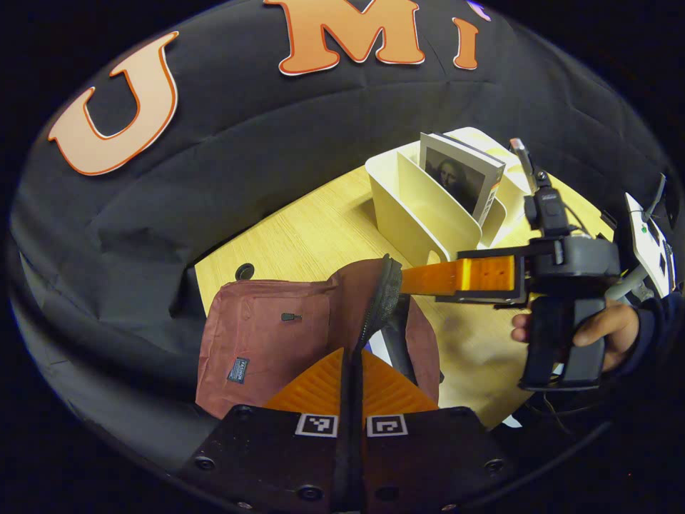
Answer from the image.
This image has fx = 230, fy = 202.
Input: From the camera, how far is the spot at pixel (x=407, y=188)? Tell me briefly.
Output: 17.9 in or so.
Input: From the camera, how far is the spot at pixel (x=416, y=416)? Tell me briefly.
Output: 2.4 in or so.
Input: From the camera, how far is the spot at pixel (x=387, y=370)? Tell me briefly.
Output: 4.2 in or so.
